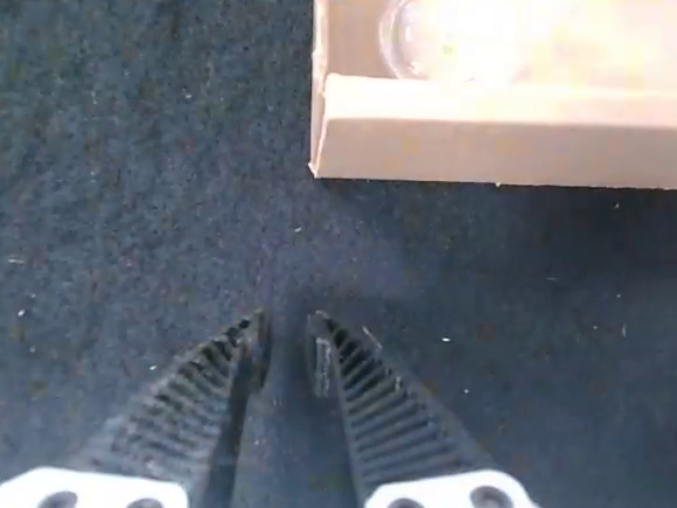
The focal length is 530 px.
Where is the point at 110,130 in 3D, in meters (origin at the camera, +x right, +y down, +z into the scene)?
(-0.061, -0.033, 0.139)

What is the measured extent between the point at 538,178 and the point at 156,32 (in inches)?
4.25

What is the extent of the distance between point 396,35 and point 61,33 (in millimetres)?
91

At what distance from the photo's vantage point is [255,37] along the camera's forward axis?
0.144 m

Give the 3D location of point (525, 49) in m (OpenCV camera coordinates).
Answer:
(0.050, -0.055, 0.143)

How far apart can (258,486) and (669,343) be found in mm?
108

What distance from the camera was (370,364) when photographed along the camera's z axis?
10.7 cm

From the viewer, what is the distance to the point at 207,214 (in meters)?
0.137

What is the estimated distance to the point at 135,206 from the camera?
0.137 meters

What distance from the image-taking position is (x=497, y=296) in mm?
135

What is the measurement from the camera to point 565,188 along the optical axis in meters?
0.140

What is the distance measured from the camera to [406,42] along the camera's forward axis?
0.142 m

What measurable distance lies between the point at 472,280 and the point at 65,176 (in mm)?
109

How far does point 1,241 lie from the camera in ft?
0.440

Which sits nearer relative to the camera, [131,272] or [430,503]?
[430,503]

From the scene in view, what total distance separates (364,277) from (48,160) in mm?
89

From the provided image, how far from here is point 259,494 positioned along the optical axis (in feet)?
0.411

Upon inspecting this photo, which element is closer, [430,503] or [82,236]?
[430,503]

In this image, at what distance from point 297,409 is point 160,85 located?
9.2 centimetres

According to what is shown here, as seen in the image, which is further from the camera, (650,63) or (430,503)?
(650,63)

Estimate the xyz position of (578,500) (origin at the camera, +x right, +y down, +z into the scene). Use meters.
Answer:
(0.057, 0.059, 0.130)
